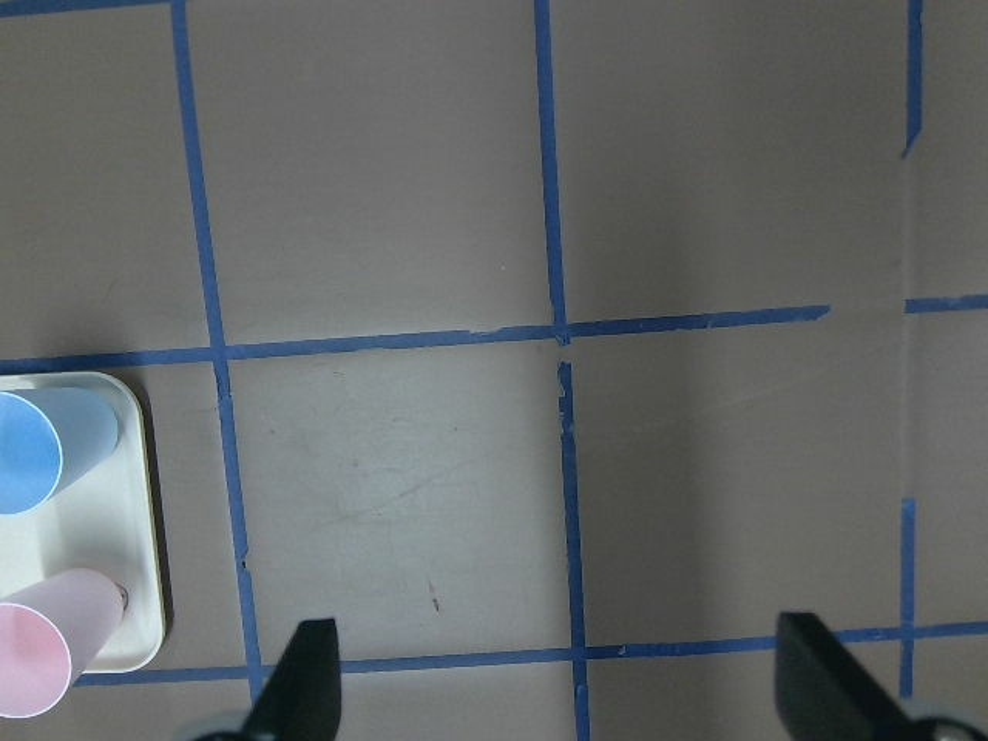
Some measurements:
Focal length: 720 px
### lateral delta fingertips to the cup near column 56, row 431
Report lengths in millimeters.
left 277

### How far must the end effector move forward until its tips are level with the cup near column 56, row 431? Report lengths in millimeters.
263

